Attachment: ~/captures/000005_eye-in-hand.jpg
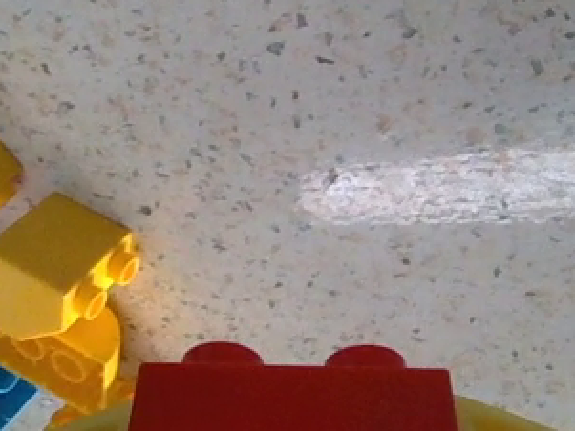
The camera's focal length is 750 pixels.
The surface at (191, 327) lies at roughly 236 mm from the camera.
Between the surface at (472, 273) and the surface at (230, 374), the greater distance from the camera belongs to the surface at (472, 273).
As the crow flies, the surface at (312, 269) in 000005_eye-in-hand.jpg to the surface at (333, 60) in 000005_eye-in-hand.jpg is 61 mm.
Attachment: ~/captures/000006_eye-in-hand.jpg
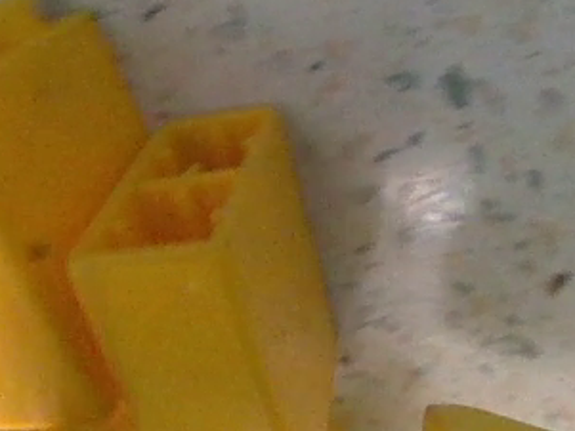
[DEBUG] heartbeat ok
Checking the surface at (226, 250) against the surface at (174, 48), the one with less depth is the surface at (226, 250).
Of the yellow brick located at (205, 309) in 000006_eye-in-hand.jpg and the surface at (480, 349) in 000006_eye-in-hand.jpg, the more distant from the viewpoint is the surface at (480, 349) in 000006_eye-in-hand.jpg.
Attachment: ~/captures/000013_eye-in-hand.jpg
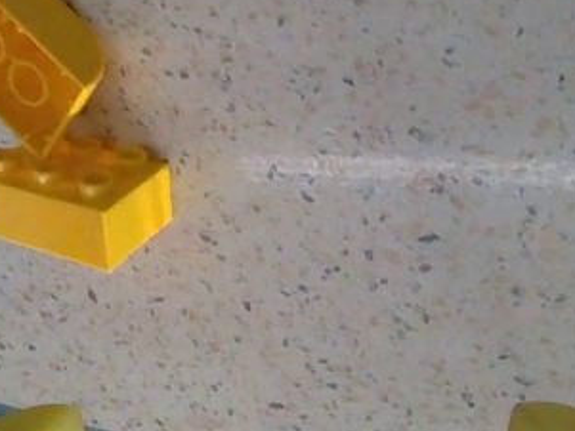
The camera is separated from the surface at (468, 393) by 211 mm.
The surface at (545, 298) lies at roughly 187 mm from the camera.
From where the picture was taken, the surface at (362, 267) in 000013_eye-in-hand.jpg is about 206 mm away.
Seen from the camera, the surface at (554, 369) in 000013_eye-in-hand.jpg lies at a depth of 195 mm.
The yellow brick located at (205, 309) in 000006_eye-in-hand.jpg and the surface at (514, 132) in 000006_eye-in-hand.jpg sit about 41 mm from each other.
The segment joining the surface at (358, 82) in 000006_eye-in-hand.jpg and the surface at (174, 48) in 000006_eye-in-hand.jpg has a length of 23 mm.
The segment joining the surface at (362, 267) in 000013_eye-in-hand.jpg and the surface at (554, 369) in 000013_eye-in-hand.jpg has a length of 56 mm.
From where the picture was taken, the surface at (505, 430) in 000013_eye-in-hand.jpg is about 211 mm away.
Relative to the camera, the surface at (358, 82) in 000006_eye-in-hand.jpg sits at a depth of 87 mm.
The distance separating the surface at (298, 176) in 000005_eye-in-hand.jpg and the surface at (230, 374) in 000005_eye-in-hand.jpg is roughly 112 mm.
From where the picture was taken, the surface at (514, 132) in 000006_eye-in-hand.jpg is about 86 mm away.
